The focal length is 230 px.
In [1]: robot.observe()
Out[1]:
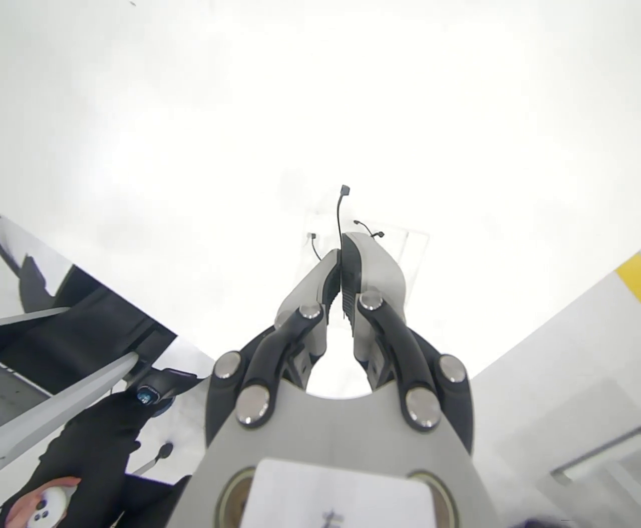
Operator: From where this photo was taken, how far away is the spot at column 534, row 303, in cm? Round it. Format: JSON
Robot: {"estimate_cm": 21}
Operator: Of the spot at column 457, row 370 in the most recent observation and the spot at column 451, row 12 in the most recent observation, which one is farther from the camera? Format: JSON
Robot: {"estimate": "spot at column 451, row 12 in the most recent observation"}
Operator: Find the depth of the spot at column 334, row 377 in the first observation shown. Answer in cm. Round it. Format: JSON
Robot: {"estimate_cm": 25}
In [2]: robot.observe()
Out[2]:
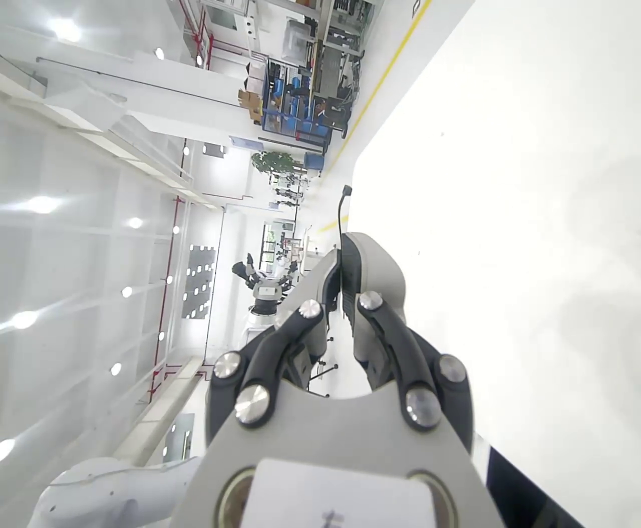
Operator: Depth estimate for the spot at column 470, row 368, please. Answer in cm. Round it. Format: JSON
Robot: {"estimate_cm": 27}
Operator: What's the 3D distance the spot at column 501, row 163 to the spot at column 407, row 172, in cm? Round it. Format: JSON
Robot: {"estimate_cm": 23}
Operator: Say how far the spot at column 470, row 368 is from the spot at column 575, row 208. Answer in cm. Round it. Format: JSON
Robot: {"estimate_cm": 20}
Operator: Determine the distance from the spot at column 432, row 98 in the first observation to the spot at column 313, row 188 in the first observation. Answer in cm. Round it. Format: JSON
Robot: {"estimate_cm": 12}
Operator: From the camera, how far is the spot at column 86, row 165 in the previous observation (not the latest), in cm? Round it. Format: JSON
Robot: {"estimate_cm": 20}
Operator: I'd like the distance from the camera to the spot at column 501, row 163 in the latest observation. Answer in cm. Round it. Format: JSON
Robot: {"estimate_cm": 26}
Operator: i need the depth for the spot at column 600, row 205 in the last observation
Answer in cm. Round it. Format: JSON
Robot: {"estimate_cm": 17}
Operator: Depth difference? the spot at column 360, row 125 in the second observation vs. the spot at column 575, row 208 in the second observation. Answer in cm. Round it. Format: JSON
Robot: {"estimate_cm": 294}
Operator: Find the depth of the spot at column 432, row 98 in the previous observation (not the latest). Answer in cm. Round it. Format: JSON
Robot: {"estimate_cm": 18}
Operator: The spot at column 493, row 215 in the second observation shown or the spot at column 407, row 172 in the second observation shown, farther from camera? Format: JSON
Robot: {"estimate": "spot at column 407, row 172 in the second observation shown"}
